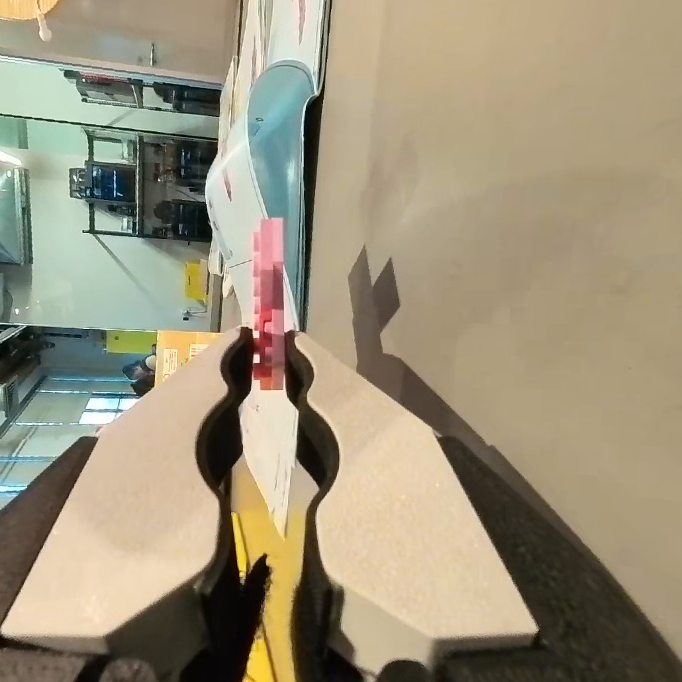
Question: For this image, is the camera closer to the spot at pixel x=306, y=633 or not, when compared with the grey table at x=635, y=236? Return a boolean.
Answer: False

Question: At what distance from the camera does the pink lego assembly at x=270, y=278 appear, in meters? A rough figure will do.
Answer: 0.14 meters.

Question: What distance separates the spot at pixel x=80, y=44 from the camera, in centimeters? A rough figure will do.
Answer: 375 centimeters.

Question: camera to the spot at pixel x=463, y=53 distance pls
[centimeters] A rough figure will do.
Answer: 12 centimeters.

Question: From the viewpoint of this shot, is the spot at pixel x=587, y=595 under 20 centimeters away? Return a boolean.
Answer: True

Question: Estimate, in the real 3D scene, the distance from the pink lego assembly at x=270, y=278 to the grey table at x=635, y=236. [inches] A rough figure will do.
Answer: 3 inches.

